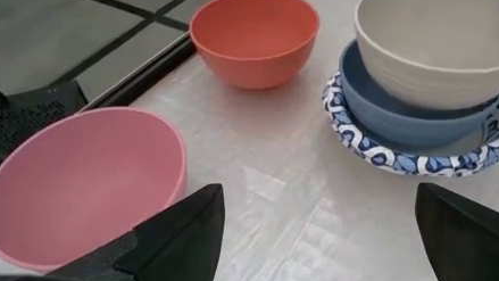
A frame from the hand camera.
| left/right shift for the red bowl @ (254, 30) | Left 2 in |
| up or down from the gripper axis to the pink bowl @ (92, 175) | Down |
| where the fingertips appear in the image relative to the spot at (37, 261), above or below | Above |
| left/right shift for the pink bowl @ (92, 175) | Left 7 in |
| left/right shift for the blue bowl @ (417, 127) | Right 4 in |
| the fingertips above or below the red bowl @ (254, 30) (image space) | Below |
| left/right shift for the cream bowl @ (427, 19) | Right 5 in |
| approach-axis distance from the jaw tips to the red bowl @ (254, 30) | 16 in |
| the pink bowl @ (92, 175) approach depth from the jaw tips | 8 in |
